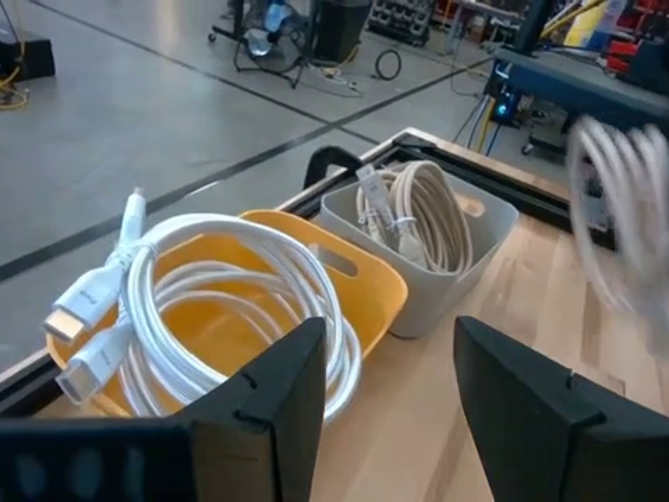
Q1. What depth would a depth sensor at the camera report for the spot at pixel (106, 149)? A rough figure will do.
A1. The camera is 258 centimetres from the spot at pixel (106, 149).

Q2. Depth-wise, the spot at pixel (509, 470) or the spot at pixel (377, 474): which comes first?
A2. The nearer one is the spot at pixel (509, 470).

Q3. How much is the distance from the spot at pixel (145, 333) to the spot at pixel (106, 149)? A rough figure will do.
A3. 270 centimetres

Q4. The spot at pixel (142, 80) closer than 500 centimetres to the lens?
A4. yes

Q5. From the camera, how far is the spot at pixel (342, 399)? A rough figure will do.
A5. 28 centimetres from the camera.

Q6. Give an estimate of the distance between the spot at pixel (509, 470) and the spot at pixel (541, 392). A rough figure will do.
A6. That's roughly 2 centimetres.

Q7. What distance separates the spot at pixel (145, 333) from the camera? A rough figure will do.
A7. Roughly 23 centimetres.

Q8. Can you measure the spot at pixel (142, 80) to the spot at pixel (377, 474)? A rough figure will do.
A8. About 388 centimetres, straight-line.

